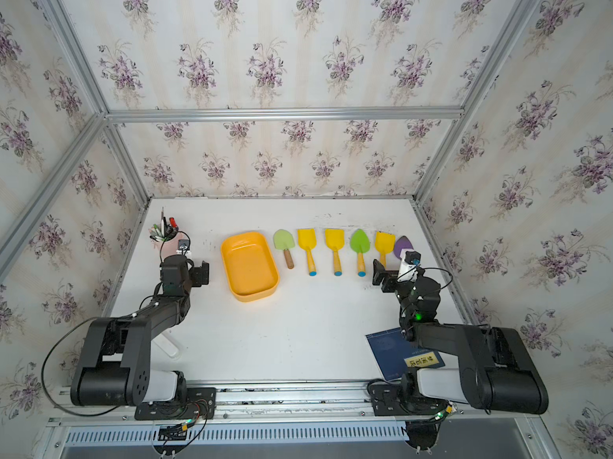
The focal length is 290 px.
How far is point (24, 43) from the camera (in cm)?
66.1
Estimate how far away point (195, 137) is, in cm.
106.1
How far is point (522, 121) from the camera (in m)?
0.797
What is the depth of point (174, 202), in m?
1.241
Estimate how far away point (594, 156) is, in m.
0.638
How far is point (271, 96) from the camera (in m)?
0.955
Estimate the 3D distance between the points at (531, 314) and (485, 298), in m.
0.150
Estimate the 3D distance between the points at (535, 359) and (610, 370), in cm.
17.1
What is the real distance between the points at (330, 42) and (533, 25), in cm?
51.8
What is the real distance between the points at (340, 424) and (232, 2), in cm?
112.8
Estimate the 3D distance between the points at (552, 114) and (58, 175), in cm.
125.9
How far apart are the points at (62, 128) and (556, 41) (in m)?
1.289
